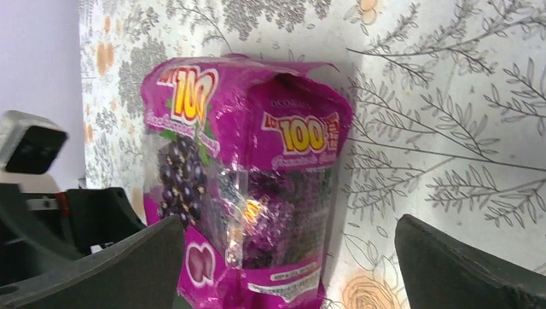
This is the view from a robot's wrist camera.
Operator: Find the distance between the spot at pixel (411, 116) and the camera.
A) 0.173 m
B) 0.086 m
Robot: A) 0.173 m
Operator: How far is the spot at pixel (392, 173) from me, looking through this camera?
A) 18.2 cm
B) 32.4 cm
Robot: A) 18.2 cm
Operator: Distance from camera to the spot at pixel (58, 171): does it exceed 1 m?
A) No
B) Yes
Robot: A) No
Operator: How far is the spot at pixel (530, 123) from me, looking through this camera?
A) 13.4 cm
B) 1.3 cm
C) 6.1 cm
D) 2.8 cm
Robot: A) 13.4 cm
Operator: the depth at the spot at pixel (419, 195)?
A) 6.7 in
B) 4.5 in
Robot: A) 6.7 in
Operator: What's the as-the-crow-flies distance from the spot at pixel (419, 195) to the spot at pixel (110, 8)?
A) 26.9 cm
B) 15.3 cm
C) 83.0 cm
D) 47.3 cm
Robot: D) 47.3 cm
